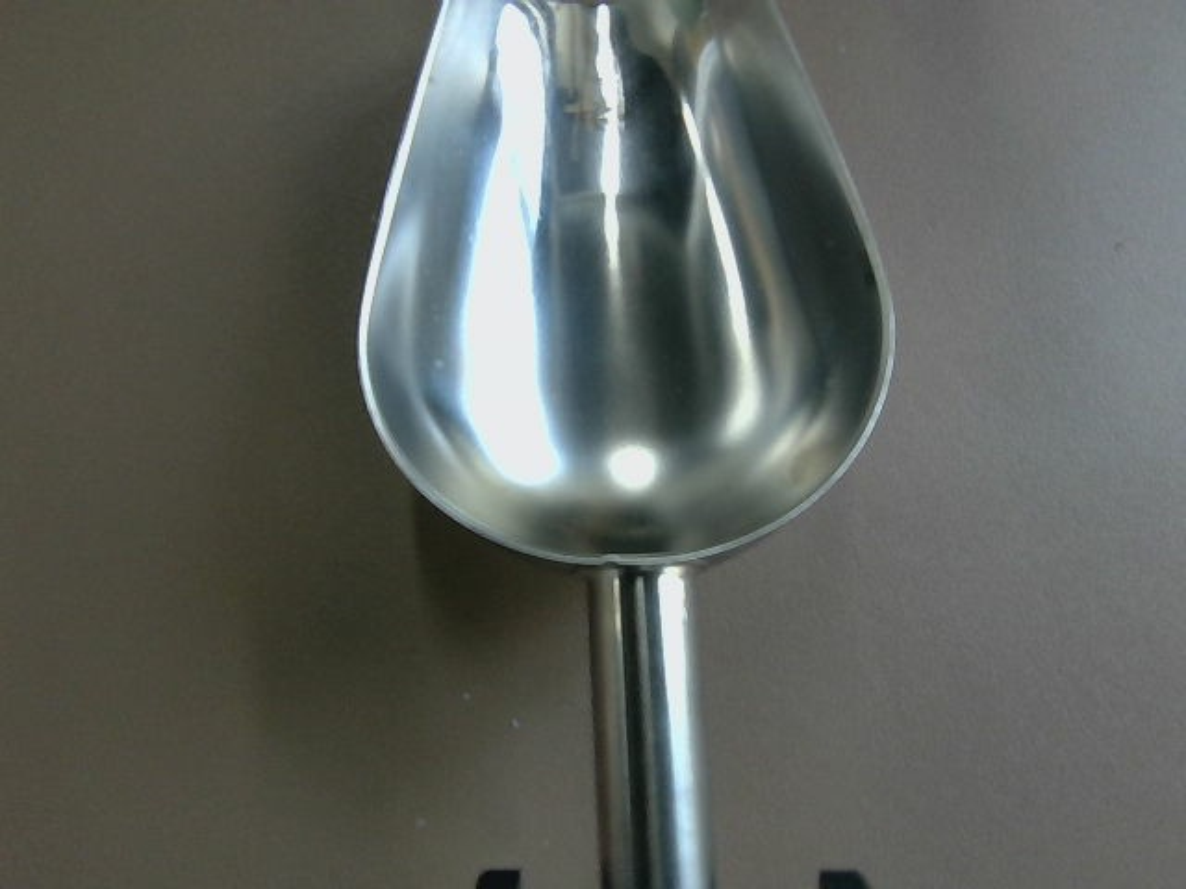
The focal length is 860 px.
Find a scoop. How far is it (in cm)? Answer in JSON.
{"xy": [627, 325], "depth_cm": 18.1}
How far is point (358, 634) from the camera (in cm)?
18.7
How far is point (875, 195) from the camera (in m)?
0.202
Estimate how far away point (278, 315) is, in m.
0.200
